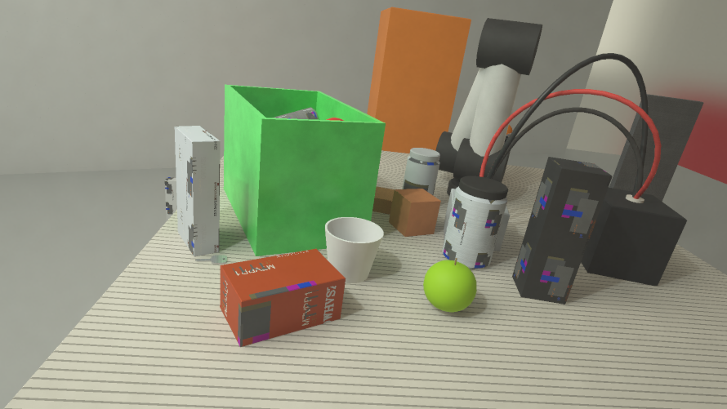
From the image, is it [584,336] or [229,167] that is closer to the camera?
[584,336]

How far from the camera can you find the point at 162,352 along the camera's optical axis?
1.524 feet

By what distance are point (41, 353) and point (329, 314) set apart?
1.259m

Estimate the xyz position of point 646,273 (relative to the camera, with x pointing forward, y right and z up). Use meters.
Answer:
(0.758, 0.504, -0.124)

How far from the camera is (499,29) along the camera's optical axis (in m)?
0.881

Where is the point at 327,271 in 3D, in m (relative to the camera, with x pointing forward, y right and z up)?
(0.543, -0.046, -0.085)

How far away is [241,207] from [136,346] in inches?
12.97

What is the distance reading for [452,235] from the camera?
2.391ft

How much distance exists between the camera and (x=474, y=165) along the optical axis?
1.005m

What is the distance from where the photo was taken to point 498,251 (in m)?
0.810

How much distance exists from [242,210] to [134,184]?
221.2 centimetres

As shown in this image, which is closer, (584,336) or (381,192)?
(584,336)

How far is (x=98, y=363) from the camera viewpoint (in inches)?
17.28

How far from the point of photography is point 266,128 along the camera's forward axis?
1.983 feet

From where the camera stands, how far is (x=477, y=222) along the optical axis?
2.278ft

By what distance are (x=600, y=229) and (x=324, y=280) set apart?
0.524m

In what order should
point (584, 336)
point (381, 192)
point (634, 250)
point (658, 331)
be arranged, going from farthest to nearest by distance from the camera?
point (381, 192)
point (634, 250)
point (658, 331)
point (584, 336)
